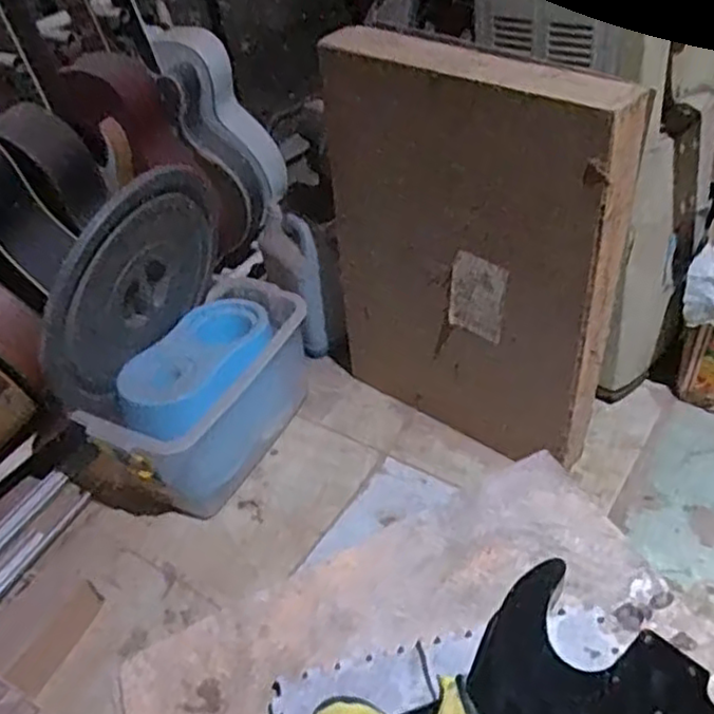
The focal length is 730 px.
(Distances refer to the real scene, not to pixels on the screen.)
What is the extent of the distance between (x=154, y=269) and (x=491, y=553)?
784mm

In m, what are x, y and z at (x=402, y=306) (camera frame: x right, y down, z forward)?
(0.082, -0.089, 1.299)

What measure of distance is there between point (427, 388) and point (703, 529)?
0.519 m

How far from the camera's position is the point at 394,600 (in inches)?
28.21

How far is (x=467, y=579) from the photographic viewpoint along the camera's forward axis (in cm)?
72.4

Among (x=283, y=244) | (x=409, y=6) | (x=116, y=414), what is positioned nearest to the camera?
(x=116, y=414)

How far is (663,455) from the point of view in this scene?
130.4 centimetres

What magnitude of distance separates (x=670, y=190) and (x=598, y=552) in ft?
2.234

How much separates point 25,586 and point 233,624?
65.1 centimetres

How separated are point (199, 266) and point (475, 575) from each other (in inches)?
33.47

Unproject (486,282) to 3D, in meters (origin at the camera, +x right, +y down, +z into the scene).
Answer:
(0.199, -0.115, 1.126)

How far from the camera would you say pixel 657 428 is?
53.11 inches

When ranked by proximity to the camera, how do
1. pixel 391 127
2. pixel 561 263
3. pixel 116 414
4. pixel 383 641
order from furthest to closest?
1. pixel 116 414
2. pixel 391 127
3. pixel 561 263
4. pixel 383 641

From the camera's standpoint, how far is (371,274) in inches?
52.35

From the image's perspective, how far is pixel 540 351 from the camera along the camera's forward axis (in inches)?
43.81

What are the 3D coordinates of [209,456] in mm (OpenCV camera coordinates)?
(-261, 177, 1296)

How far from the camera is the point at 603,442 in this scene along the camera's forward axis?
1.338 metres

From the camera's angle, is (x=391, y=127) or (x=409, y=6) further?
(x=409, y=6)

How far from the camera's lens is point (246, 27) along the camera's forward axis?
1914 mm

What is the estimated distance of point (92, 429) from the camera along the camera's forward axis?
3.928ft

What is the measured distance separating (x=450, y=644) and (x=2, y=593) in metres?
0.880

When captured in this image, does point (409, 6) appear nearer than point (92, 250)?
No
